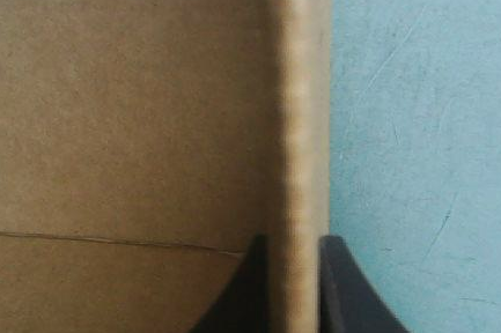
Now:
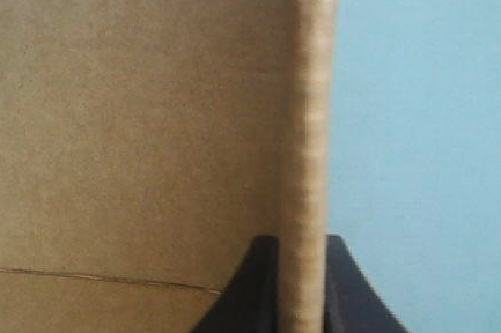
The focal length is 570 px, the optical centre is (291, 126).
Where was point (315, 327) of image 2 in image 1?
moved
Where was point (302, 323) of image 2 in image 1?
moved
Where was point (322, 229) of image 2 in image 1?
moved
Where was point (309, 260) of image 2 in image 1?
moved
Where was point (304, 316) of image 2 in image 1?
moved
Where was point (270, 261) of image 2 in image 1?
on the gripper
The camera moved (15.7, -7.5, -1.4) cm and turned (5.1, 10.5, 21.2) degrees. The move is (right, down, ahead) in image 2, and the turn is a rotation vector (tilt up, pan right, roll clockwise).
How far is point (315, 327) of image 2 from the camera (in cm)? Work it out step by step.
Same point in image 1: it moved, so can't triangulate
Depth ≈ 8.4 cm
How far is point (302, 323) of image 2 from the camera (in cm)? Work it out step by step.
Same point in image 1: it moved, so can't triangulate
Depth ≈ 8.2 cm
